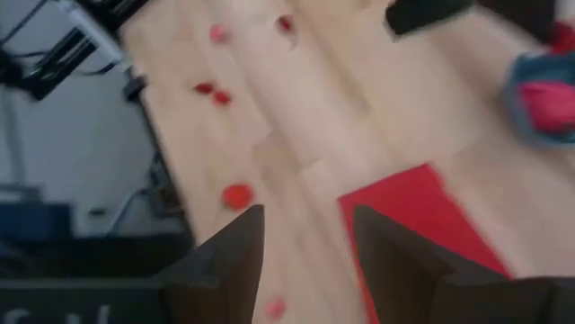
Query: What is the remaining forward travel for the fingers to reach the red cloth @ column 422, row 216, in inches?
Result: 8.0 inches.
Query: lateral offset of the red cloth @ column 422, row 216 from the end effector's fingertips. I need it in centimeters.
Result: Right by 15.1 centimeters.
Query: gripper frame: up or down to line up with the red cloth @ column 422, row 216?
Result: Down.
